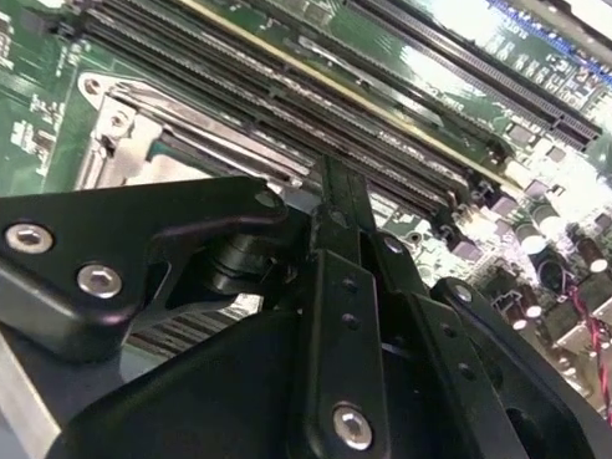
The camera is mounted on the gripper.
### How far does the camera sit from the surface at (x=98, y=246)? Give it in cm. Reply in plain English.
From where the picture was taken, the surface at (x=98, y=246) is about 7.6 centimetres away.

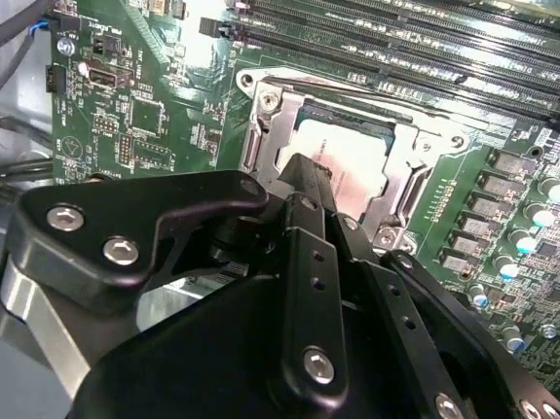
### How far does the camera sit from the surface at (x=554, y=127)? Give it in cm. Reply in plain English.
From where the picture was taken, the surface at (x=554, y=127) is about 14.9 centimetres away.

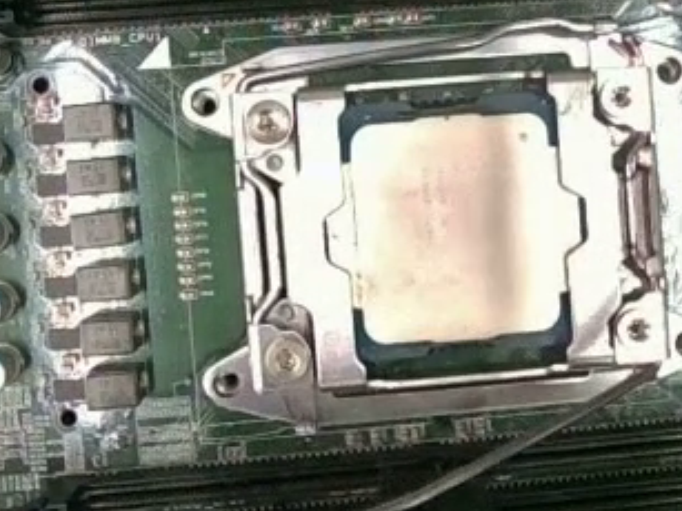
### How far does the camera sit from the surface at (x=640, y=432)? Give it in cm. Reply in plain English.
From where the picture was taken, the surface at (x=640, y=432) is about 18.2 centimetres away.

